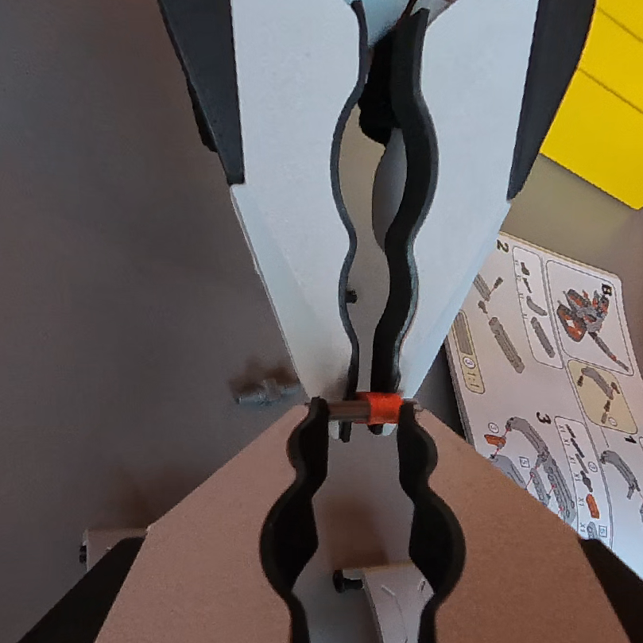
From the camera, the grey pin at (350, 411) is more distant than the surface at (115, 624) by 72 millimeters.
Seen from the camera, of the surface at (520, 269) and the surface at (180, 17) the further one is the surface at (520, 269).
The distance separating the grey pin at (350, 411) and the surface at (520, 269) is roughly 207 millimeters.
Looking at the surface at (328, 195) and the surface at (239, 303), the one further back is the surface at (239, 303).
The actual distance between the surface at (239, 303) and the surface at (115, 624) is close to 175 millimeters.
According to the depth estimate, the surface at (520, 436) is 247 millimeters from the camera.
